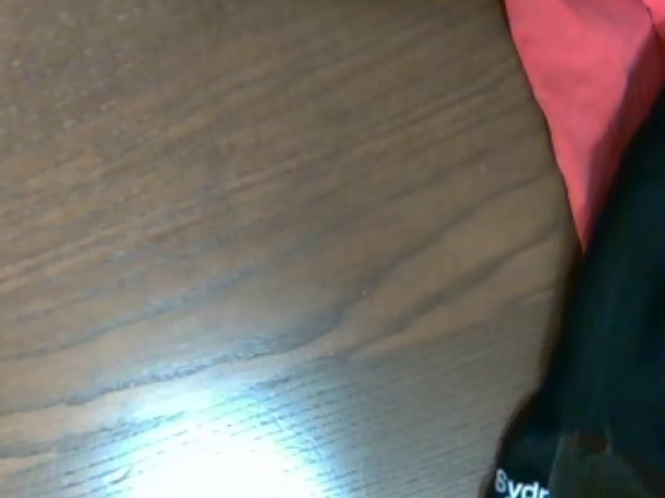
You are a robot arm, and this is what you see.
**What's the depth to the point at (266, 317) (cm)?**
25.2 cm

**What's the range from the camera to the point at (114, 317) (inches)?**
9.7 in

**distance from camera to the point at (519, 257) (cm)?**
25.9 cm

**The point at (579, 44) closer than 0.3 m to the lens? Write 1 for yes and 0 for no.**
1

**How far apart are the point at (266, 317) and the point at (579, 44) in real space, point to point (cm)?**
16.2 cm

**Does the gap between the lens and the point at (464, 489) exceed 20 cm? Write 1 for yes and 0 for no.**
1

